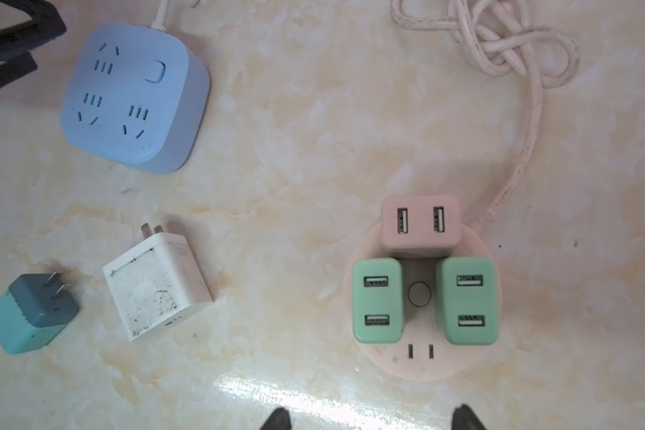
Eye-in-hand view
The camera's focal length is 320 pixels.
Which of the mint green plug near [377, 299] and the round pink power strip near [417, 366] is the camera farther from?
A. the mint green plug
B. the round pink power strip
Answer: B. the round pink power strip
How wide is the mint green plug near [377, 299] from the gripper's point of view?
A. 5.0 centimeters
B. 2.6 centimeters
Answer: B. 2.6 centimeters
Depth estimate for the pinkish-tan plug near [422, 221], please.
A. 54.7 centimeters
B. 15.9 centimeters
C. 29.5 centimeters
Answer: B. 15.9 centimeters
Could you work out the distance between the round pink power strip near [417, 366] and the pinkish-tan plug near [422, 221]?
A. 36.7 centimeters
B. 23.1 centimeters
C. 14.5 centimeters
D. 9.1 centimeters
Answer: D. 9.1 centimeters
